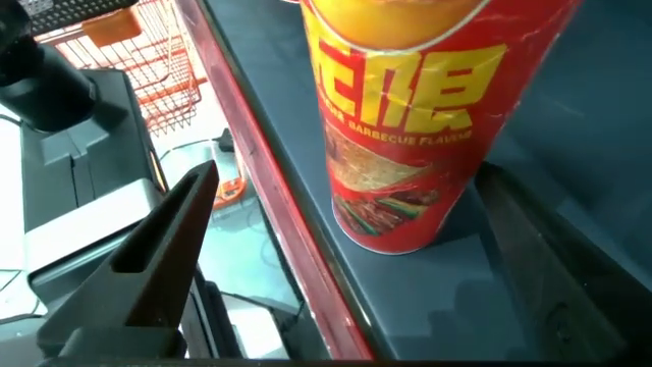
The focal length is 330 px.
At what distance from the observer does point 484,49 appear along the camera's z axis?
6.5cm

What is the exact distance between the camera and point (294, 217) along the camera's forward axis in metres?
0.198

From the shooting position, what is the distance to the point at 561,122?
0.728 ft

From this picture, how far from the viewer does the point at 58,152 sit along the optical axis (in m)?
0.384

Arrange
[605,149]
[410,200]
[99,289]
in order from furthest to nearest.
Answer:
[605,149] > [410,200] > [99,289]

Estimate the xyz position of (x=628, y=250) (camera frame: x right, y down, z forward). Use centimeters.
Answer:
(16.7, 3.7, 18.1)

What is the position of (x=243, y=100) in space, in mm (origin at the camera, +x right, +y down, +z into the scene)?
(-62, -63, 252)

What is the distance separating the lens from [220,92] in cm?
28.5

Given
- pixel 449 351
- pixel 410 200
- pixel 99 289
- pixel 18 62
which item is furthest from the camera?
pixel 18 62

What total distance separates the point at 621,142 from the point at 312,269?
21.4 cm

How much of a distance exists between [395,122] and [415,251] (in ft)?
0.380

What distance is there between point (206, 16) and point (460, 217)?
27.8 cm

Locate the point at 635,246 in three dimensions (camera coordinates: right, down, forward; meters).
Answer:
(0.172, 0.035, 0.182)

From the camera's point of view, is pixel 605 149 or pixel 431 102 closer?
pixel 431 102

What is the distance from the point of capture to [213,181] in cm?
11.7

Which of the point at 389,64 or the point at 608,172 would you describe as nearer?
the point at 389,64

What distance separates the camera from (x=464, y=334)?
0.546ft

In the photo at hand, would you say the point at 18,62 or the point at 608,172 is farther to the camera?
the point at 18,62

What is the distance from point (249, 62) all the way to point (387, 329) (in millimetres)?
222

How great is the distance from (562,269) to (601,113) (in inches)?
8.23

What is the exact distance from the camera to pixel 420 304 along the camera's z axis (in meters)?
0.174

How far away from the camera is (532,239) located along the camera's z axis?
0.284 feet

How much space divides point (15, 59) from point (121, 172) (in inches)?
5.69
